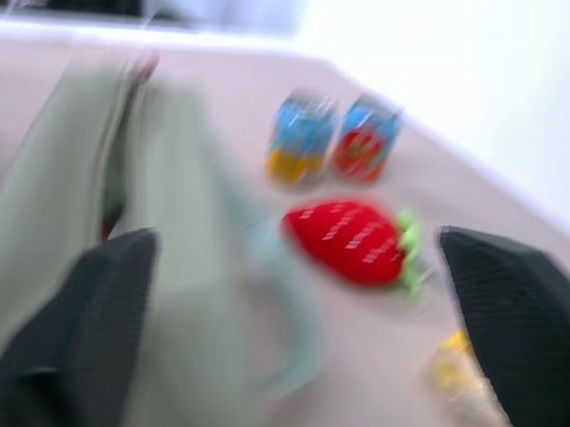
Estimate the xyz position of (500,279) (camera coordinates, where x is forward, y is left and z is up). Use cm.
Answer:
(8.1, -3.9, -1.2)

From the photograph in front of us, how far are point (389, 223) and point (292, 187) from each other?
13.0 cm

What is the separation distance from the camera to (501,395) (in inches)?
3.22

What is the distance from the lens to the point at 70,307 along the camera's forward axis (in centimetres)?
6.3

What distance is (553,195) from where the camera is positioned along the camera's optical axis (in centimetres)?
54.2

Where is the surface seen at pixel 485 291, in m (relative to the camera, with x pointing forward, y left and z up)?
(0.086, -0.039, -0.015)

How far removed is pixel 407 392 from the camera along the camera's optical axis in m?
0.294

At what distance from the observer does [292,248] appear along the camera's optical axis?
385 millimetres

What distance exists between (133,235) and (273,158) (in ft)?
1.239

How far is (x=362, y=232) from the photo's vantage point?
1.170 ft

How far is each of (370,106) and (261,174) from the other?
0.141 metres

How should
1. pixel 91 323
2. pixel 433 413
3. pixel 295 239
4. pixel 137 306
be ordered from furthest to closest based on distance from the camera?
pixel 295 239
pixel 433 413
pixel 137 306
pixel 91 323

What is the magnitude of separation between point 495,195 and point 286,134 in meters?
0.306

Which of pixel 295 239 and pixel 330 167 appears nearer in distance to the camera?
pixel 295 239

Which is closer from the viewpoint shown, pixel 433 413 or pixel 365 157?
pixel 433 413

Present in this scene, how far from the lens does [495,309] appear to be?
8.2 cm

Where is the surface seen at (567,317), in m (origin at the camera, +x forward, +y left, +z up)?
(0.067, -0.042, -0.016)

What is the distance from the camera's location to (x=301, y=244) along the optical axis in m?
0.375

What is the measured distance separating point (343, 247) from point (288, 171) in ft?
0.441

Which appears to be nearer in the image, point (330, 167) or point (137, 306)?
point (137, 306)

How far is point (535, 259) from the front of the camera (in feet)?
0.258

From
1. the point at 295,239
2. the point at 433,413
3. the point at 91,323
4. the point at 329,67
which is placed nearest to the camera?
the point at 91,323

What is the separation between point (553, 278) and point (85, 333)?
0.075 meters
